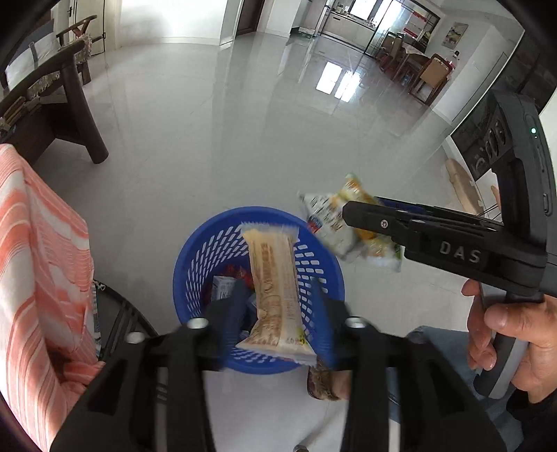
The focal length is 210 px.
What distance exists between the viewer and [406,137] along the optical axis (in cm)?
126.7

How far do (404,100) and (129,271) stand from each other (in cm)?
295.9

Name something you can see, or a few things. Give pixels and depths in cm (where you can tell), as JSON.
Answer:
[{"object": "glossy grey tile floor", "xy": [216, 146], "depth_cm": 71.7}, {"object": "blue plastic basket", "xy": [195, 278], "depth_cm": 33.5}, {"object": "long beige snack wrapper", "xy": [275, 278], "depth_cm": 13.1}, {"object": "small white carton", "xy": [223, 289], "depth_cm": 40.6}, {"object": "red wrapper", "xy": [240, 271]}]

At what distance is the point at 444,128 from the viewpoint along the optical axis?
6.777 ft

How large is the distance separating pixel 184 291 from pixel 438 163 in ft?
5.968

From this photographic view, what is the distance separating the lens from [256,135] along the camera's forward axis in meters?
0.796

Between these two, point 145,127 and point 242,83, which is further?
point 242,83

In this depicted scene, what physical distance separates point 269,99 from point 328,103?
407 millimetres

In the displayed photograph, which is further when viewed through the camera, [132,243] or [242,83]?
[242,83]

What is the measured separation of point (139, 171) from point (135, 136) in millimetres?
215

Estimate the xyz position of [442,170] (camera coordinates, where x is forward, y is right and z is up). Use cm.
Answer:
(123.4, 127.0, 48.4)

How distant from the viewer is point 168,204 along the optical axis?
56.6 cm

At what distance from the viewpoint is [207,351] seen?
0.205 feet

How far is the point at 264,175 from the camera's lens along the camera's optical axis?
0.703 meters

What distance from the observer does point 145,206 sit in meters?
0.544

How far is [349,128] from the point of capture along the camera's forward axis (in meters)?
1.027

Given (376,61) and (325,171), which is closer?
(325,171)

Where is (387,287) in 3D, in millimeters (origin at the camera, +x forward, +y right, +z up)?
(625, 364, -181)
